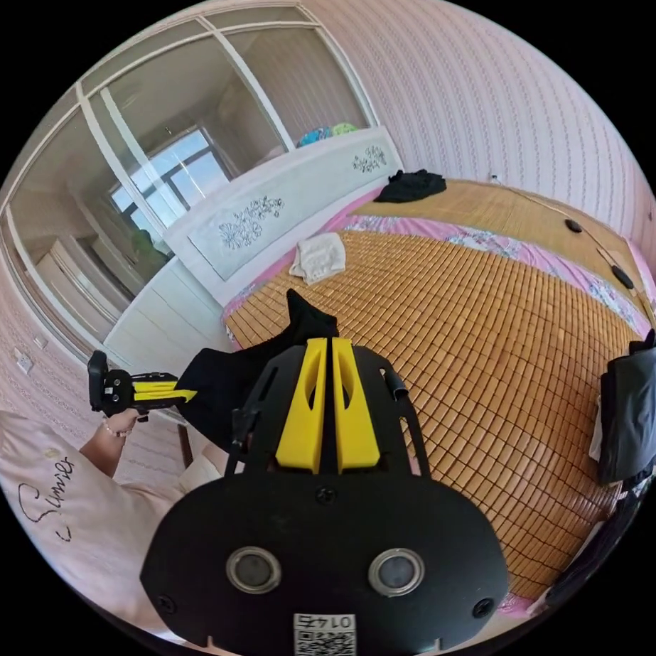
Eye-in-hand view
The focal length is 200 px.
Q1. At what distance from the camera does the surface at (492, 280) appear, in cm? Roughly is fine.
A1. 51 cm

Q2. Which is closer to the camera if you compare the surface at (254, 271) and the surface at (377, 227)?
A2. the surface at (377, 227)

Q3. As seen in the photo, which lies farther from the camera: the surface at (410, 251) or the surface at (436, 192)?
A3. the surface at (436, 192)

Q4. I need to know: is the surface at (338, 259) over 55 cm from the camera?
A4. yes

Q5. Any idea how far the surface at (410, 251) is from the surface at (492, 280), in cm? Roughly is fine.
A5. 35 cm

Q6. Depth estimate for the surface at (214, 328), please. Answer in cm. Roughly is fine.
A6. 130 cm

Q7. Determine the distance from the surface at (214, 328) to the surface at (338, 259). Answer in cm. Roughly is fine.
A7. 102 cm

Q8. Next, the distance between the surface at (254, 271) and the surface at (436, 192). Answer in cm. Roughly is fine.
A8. 136 cm

